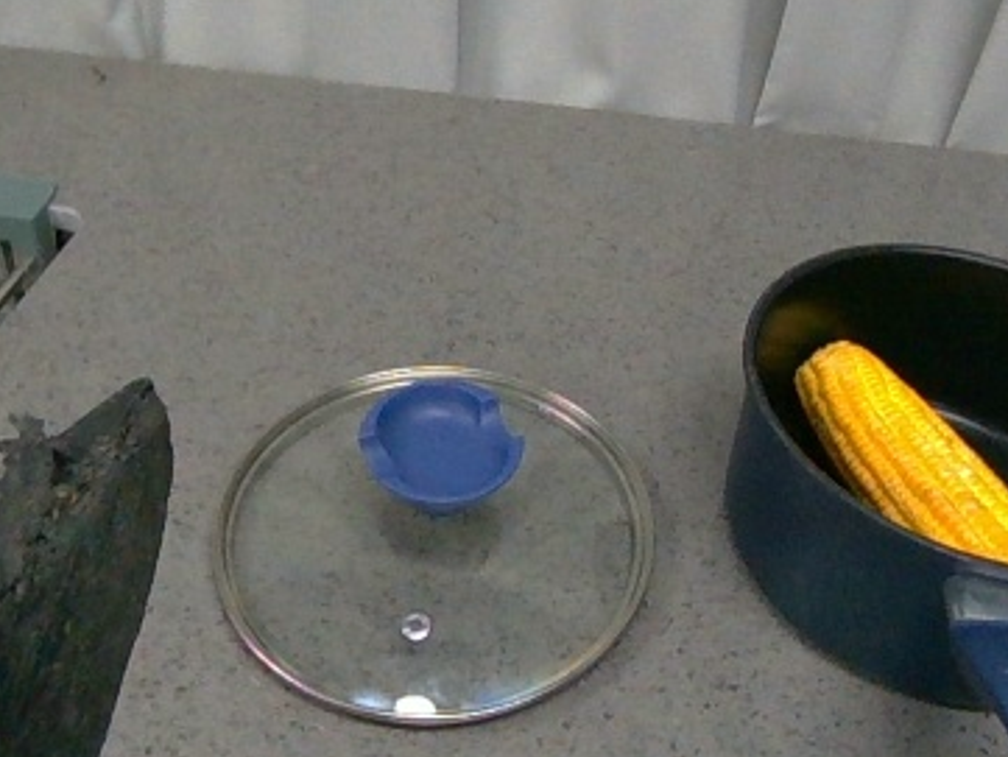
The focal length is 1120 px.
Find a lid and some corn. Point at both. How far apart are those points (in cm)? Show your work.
Lid: at (409, 607), depth ≈ 40.7 cm
Corn: at (894, 451), depth ≈ 40.9 cm
Difference across the image ≈ 18.7 cm
Depth difference = 40.9 - 40.7 = 0.2 cm
Straight-line distance = sqrt(difference across the image^2 + depth difference^2) = sqrt(18.7^2 + 0.2^2) = 18.7 cm
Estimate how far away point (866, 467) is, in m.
0.416
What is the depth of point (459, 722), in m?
0.369
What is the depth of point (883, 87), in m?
0.709
